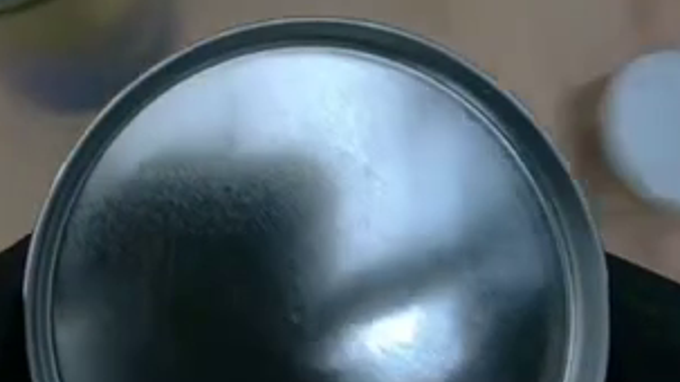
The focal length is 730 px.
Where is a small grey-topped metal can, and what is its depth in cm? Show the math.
Pixel: (319, 261)
Edges: (28, 279), (604, 279)
Span in the image = 604 − 28 = 576 px
Actual span ≈ 6.7 cm
Depth = focal length × actual span ÷ span in the image = 730 × 6.7 ÷ 576 = 8.5 cm
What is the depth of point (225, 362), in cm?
8.5
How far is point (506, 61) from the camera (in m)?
0.384
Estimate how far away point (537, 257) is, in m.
0.087
